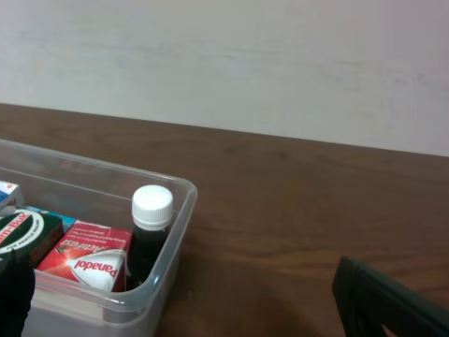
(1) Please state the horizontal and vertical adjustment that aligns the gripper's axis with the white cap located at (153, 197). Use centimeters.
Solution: left: 2.2, then down: 3.8
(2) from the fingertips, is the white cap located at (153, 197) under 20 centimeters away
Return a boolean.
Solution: true
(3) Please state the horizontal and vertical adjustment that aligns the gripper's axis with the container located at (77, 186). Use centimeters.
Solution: left: 11.0, then down: 7.5
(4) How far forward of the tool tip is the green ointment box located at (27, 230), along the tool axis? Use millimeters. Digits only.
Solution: 142
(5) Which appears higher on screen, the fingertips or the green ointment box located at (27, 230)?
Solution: the green ointment box located at (27, 230)
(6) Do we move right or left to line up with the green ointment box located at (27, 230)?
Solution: left
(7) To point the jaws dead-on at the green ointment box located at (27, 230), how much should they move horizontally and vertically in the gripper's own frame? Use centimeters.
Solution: left: 13.6, then down: 8.7
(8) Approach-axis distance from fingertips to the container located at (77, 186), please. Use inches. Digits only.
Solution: 7.9
